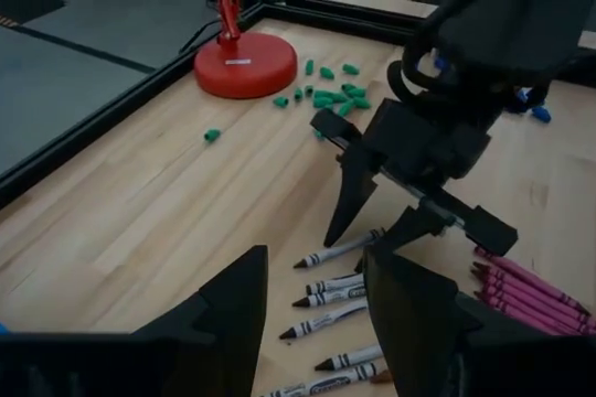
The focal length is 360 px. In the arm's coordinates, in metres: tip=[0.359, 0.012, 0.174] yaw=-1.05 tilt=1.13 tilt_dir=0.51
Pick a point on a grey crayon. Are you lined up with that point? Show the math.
Grey crayon: pixel (320, 257)
Where the gripper would land, going straight down: below the image
Error right in the image ≈ 0.019 m
Error up in the image ≈ 0.123 m
Image right, in the arm's axes = (cos(yaw), sin(yaw)) = (cos(-1.05), sin(-1.05)) = (0.498, -0.867)
Image up, in the arm's axes = (-sin(yaw), cos(yaw)) = (0.867, 0.498)
Move = error right × image right + error up × image up = 0.019 × (0.498, -0.867) + 0.123 × (0.867, 0.498) = (0.116, 0.045) m
New position = tip + move = (0.359, 0.012) + (0.116, 0.045) = (0.475, 0.057) m
Distance to move = √(0.116² + 0.045²) = 0.124 m
Lined up (within 0.02 m)? 0.124 ≥ 0.02, so no
